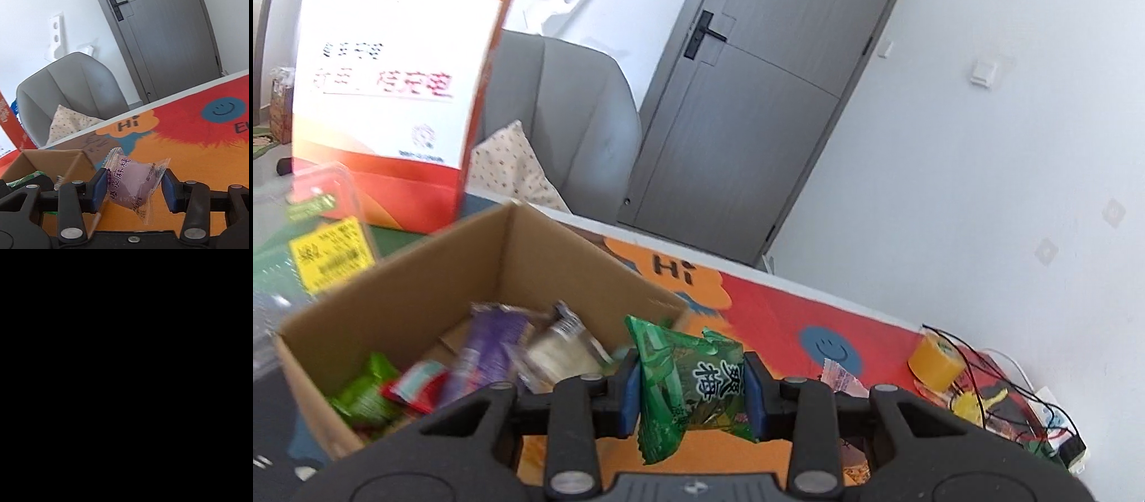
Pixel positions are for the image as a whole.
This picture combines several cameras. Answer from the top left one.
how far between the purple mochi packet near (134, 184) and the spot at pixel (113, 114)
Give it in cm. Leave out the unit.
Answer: 86.5
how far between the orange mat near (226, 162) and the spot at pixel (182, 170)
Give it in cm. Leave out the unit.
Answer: 6.9
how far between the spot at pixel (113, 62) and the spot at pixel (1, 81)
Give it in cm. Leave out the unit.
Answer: 119.9
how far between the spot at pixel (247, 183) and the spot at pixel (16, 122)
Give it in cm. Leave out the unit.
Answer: 52.9
